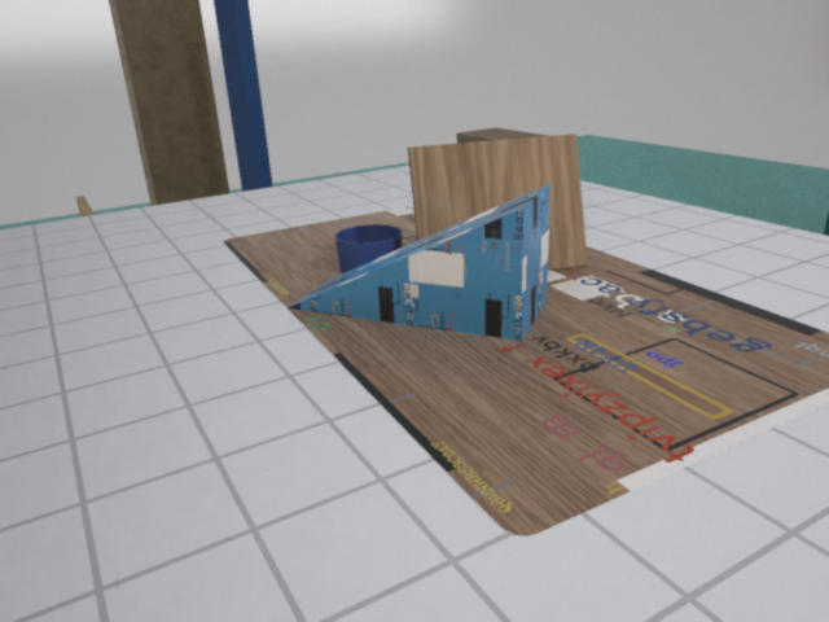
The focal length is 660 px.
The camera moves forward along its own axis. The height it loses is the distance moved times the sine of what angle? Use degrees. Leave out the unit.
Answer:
23
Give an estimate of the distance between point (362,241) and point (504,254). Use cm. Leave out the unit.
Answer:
19.5
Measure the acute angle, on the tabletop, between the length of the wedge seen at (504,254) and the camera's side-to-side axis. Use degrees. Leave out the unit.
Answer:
24
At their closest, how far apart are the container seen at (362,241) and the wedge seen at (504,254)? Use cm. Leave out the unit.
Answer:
0.4
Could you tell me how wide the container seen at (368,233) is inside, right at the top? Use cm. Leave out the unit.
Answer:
5.1
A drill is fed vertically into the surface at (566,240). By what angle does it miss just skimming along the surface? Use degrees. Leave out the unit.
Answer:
19
